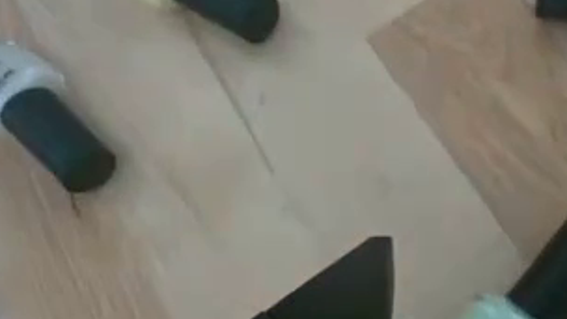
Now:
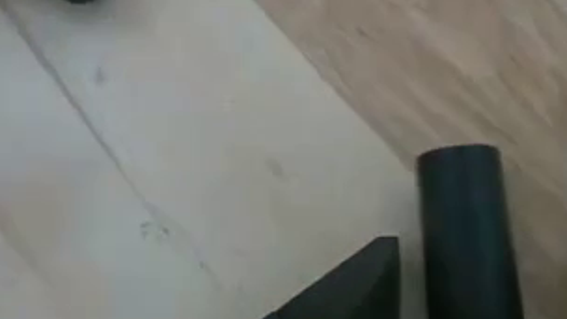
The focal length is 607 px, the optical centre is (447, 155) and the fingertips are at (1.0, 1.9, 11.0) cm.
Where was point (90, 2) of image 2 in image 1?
[260, 43]
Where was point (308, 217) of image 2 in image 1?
[400, 217]
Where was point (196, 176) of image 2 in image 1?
[323, 178]
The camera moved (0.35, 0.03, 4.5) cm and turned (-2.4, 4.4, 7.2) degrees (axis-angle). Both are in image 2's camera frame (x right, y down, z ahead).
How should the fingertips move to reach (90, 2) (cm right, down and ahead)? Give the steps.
Match in image 1: (260, 43)
Lens distortion: small
Without the rotation = (260, 43) rotated by (2.4, -4.4, -7.2) degrees = (191, 41)
Parallax in x = 191 − 90 = 101 px
Pixels from centre = 191 − 447 = -256 px
Depth = (focal length × move right − pixels from centre × move ahead) / parallax = (607 × 0.35 − (-256) × 4.5) / 101 = (212.45 − (-1152)) / 101 = 1364.45 / 101 = 13.5 cm
Right of the camera ≈ -8.1 cm
Down from the camera ≈ -3.4 cm
Offset = (right, down, depth) − fingertips = (-8.1, -3.4, 13.5) − (1.0, 1.9, 11.0) = (-9.1, -5.3, 2.5) cm
Would closing now pinch that exact spot? no
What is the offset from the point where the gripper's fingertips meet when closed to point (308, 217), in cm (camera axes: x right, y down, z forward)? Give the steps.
Match in image 1: (400, 217)
Lens distortion: small
Without the rotation = (400, 217) rotated by (2.4, -4.4, -7.2) degrees = (360, 200)
Parallax in x = 360 − 308 = 52 px
Pixels from centre = 360 − 447 = -87 px
Depth = (focal length × move right − pixels from centre × move ahead) / parallax = (607 × 0.35 − (-87) × 4.5) / 52 = (212.45 − (-391.5)) / 52 = 603.95 / 52 = 11.6 cm
Right of the camera = (x − centre x) × depth / focal length = (308 − 447) × 11.6 / 607 = -2.7 cm
Down from the camera = (y − centre y) × depth / focal length = (217 − 155) × 11.6 / 607 = 1.2 cm
Offset = (right, down, depth) − fingertips = (-2.7, 1.2, 11.6) − (1.0, 1.9, 11.0) = (-3.7, -0.7, 0.6) cm
Would closing now pinch that exact spot? maybe
